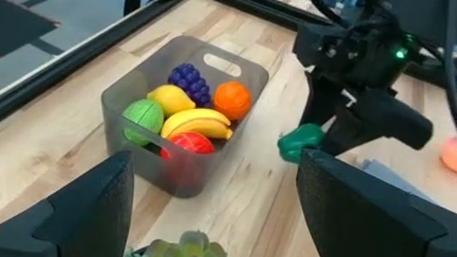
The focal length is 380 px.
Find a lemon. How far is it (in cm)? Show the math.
Position in the image: (167, 95)
Edges: (157, 87), (183, 110)
Apparent size = sqrt((183 - 157)**2 + (110 - 87)**2) = 35 px
Real size ~ 4.4 cm
Distance = focal length * real size / apparent size = 380 * 4.4 / 35 = 47.8 cm
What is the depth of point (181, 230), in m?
0.39
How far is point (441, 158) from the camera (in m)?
0.55
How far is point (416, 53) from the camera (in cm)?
36.1
